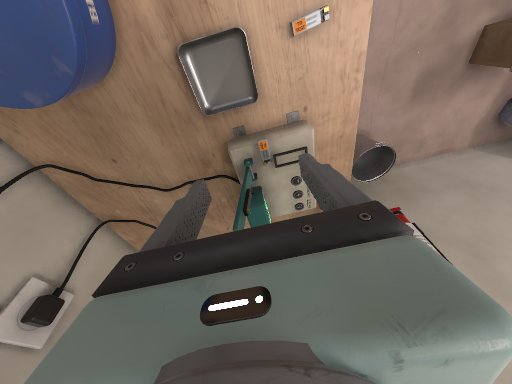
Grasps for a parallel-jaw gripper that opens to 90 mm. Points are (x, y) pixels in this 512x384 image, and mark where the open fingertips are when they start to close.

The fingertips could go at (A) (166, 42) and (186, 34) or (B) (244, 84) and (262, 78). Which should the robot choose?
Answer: B

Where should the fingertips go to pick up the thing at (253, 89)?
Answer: [[185, 86], [203, 80]]

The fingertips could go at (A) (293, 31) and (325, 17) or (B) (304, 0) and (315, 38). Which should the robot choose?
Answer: B

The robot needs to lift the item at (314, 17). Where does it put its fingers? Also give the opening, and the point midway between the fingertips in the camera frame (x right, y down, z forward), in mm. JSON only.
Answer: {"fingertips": [[306, 1], [311, 39]], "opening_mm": 40, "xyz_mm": [72, -231, 250]}

